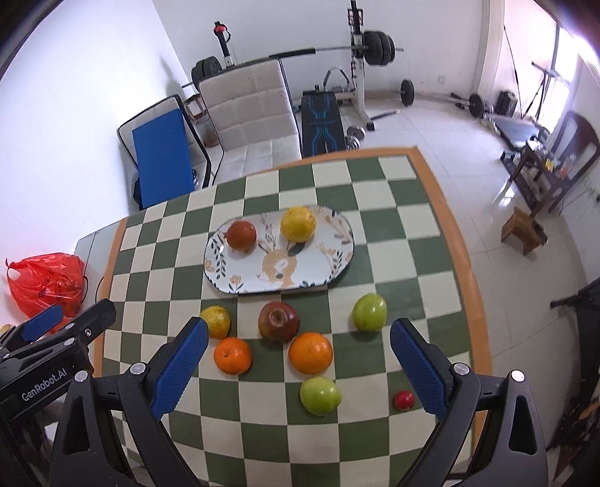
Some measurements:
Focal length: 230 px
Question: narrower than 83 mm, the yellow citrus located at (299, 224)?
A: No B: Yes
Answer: B

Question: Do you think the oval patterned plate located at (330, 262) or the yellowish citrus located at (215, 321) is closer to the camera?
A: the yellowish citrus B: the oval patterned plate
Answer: A

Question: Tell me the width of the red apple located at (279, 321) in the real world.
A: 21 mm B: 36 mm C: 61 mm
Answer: C

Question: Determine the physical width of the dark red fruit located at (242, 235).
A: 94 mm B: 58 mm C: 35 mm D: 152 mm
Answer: B

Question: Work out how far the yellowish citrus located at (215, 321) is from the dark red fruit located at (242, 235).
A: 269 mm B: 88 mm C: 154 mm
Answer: C

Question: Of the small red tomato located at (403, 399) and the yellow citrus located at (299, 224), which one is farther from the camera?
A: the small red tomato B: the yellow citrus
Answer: B

